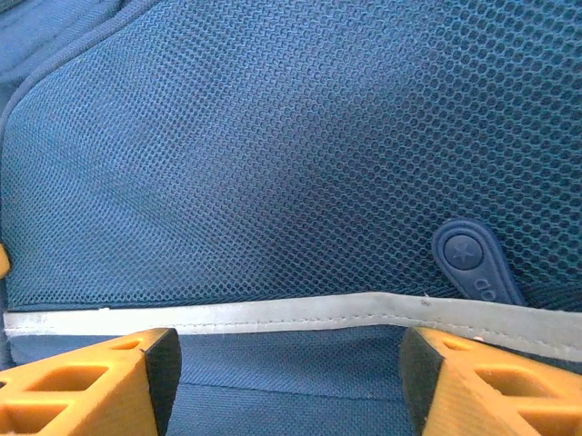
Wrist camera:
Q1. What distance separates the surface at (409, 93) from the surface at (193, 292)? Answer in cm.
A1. 9.9 centimetres

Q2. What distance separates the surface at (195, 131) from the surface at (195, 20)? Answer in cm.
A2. 3.4 centimetres

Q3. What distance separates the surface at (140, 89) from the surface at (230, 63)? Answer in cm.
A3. 3.6 centimetres

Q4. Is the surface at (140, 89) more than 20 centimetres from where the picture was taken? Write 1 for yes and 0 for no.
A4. 0

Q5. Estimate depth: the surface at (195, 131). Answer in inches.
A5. 4.7 inches

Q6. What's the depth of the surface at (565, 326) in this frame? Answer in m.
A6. 0.083 metres

